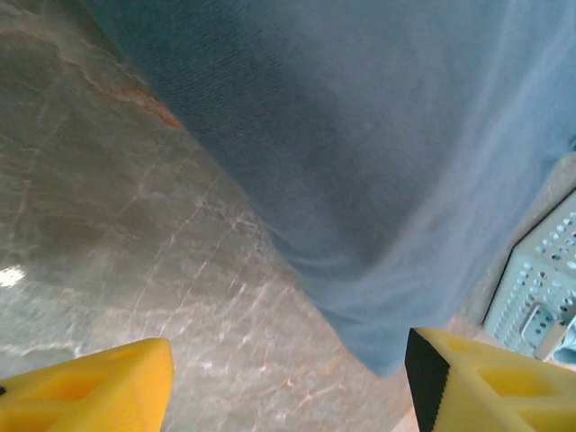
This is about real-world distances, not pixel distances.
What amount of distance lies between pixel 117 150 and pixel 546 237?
46.8cm

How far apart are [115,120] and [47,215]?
0.031m

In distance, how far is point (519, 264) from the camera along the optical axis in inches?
16.01

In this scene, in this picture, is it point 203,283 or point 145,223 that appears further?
point 203,283

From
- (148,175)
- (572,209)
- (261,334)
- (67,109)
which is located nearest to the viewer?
(67,109)

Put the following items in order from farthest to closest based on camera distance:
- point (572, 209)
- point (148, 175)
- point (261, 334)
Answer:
point (572, 209), point (261, 334), point (148, 175)

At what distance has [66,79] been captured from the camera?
81 millimetres

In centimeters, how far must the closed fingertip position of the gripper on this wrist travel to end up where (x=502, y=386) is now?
4.9

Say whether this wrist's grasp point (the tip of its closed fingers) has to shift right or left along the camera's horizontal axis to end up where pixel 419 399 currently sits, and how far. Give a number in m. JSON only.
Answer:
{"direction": "right", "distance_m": 0.032}

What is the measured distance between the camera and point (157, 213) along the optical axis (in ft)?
0.368

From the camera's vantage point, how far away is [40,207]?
0.091 meters

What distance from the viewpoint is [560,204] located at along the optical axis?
0.438 metres

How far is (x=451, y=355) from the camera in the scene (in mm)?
75

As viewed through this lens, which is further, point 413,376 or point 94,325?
point 94,325

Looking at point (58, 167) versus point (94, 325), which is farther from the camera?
point (94, 325)

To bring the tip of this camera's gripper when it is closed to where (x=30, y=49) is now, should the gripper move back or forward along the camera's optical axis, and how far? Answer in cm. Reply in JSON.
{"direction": "back", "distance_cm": 1.9}

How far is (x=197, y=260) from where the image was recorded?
13.1 cm

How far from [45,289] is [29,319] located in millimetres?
11

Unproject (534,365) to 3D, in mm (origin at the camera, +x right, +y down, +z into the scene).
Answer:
(50, 30, 69)

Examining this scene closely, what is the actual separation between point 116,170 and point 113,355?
4.8cm

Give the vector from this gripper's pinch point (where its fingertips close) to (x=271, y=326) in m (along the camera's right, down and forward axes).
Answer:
(-0.008, 0.022, 0.089)

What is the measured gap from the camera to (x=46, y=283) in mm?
102

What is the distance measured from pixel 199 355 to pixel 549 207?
0.449 metres

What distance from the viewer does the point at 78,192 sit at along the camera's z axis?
9.5cm

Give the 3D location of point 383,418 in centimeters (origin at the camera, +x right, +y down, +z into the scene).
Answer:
(12.4, 24.9, 43.5)

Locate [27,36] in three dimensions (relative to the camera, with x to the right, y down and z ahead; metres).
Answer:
(-0.054, -0.038, 0.074)

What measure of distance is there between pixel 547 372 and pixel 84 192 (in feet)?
0.375
